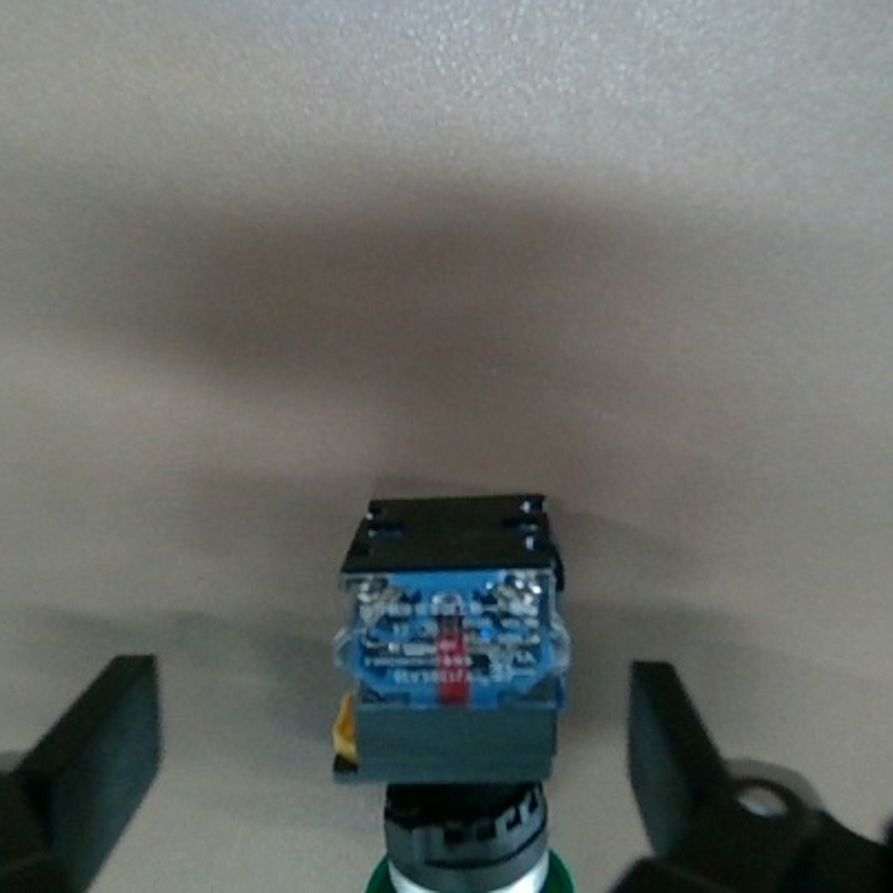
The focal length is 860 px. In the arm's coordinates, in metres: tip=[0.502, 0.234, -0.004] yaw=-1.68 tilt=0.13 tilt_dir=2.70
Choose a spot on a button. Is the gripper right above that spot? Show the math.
Button: at (447, 660)
Where the gripper would land: (402, 687)
Offset right in the image ≈ 0.011 m
Offset up in the image ≈ 0.022 m
Image right, in the arm's axes = (cos(yaw), sin(yaw)) = (cos(-1.68), sin(-1.68)) = (-0.109, -0.994)
Image up, in the arm's axes = (-sin(yaw), cos(yaw)) = (0.994, -0.109)
Move = offset right · image right + offset up · image up = 0.011 · (-0.109, -0.994) + 0.022 · (0.994, -0.109) = (0.021, -0.013) m
Target = tip + move = (0.502, 0.234) + (0.021, -0.013) = (0.523, 0.221) m
Length of the move = √(0.021² + (-0.013)²) = 0.025 m
Lined up (within 0.02 m)? 0.025 ≥ 0.02, so no
